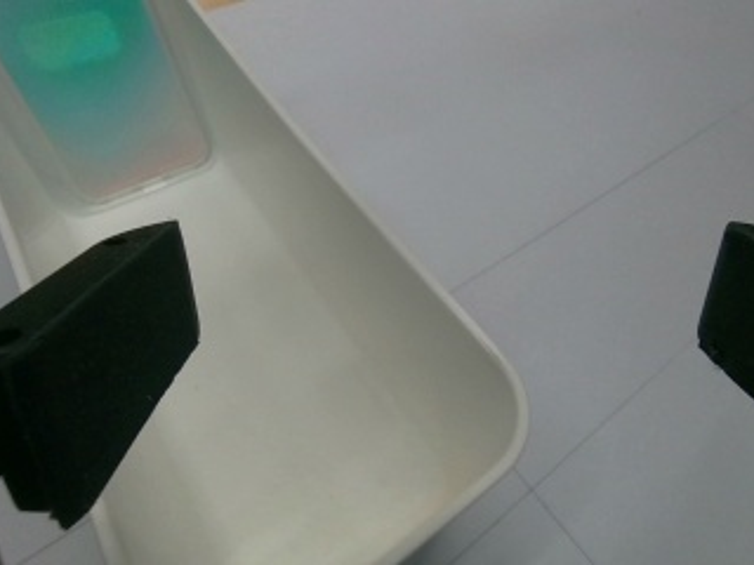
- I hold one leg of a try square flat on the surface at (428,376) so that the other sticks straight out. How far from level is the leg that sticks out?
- 1 degree.
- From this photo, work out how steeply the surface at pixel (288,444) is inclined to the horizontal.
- 1 degree.
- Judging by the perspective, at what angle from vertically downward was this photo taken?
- 34 degrees.
